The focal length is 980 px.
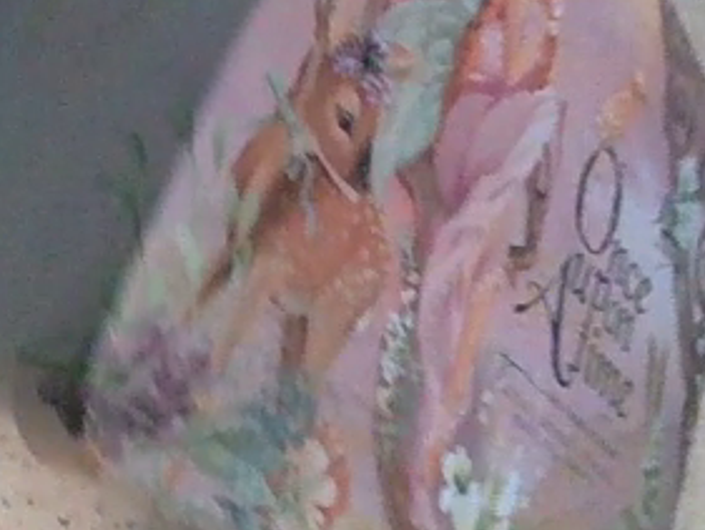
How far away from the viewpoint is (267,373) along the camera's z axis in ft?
0.503

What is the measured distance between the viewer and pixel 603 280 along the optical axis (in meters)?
0.258

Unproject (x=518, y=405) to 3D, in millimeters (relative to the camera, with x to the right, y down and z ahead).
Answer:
(36, 30, 227)

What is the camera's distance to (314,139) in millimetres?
156

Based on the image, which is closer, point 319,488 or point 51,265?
point 51,265

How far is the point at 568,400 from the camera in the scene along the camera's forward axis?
248 mm

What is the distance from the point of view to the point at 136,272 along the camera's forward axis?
12.9cm

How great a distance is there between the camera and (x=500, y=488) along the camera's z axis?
224 mm

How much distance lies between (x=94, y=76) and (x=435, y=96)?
6.5 centimetres

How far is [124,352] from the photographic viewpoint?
12.8cm

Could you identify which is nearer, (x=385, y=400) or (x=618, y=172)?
(x=385, y=400)

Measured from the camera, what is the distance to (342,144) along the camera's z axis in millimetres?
162

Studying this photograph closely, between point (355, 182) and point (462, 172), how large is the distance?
0.115 feet

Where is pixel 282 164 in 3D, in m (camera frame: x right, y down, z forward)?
(-0.011, -0.016, 0.151)

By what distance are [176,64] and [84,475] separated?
60mm

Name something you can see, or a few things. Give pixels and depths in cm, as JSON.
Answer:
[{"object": "pink illustrated metal tin", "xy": [179, 54], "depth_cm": 14.3}]

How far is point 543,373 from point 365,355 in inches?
2.97

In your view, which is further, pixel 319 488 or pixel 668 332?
pixel 668 332
